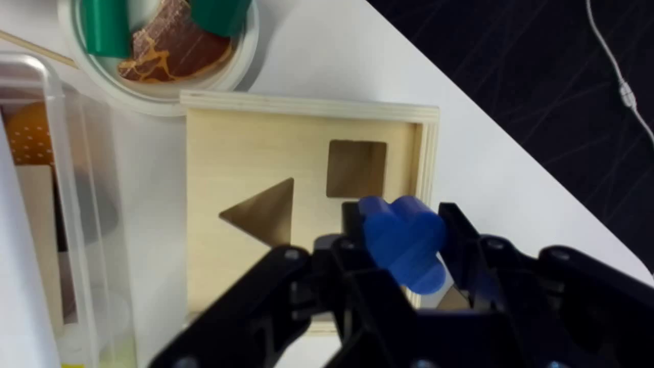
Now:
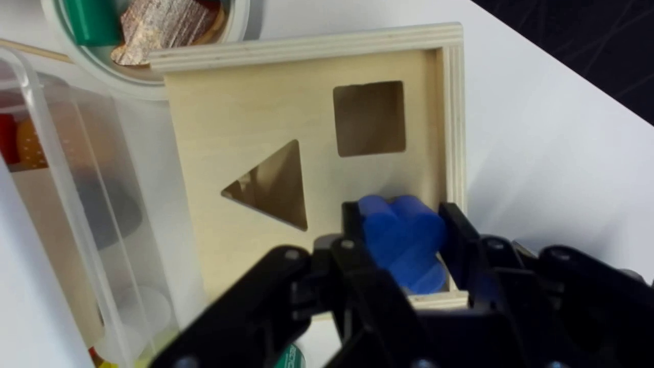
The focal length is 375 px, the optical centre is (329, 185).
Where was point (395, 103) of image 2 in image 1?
[378, 159]
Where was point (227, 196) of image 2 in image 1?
[223, 218]
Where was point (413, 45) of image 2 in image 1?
[401, 118]
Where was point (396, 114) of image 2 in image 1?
[378, 169]
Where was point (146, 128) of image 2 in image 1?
[137, 138]
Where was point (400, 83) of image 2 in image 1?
[385, 144]
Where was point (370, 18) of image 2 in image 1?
[358, 74]
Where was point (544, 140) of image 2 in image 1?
[490, 199]
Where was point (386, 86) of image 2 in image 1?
[372, 144]
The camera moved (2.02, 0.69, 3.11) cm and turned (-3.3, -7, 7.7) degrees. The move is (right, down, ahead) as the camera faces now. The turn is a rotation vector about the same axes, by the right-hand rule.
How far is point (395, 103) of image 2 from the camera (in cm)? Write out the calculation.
In image 1: (378, 159)
Lens distortion: small
Corrected for the turn = (378, 159) rotated by (3.3, 7, -7.7) degrees = (420, 127)
Disparity in x = 420 - 395 = 25 px
Pixels from centre = 420 - 329 = 91 px
Depth = (focal length × move right - pixels from centre × move ahead) / disparity = (375 × 2.02 - 91 × 3.11) / 25 = (757.5 - 283.01) / 25 = 474.49 / 25 = 19.0 cm
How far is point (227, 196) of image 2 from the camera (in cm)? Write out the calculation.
In image 1: (223, 218)
Lens distortion: small
Corrected for the turn = (223, 218) rotated by (3.3, 7, -7.7) degrees = (275, 206)
Disparity in x = 275 - 227 = 48 px
Pixels from centre = 275 - 329 = -54 px
Depth = (focal length × move right - pixels from centre × move ahead) / disparity = (375 × 2.02 - (-54) × 3.11) / 48 = (757.5 - (-167.94)) / 48 = 925.44 / 48 = 19.3 cm
